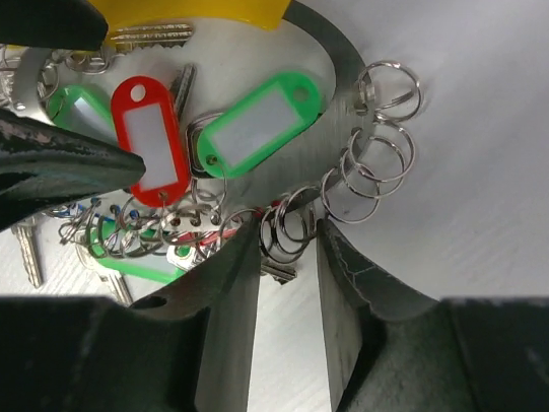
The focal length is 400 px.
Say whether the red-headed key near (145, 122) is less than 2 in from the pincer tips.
No

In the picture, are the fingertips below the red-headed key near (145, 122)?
Yes

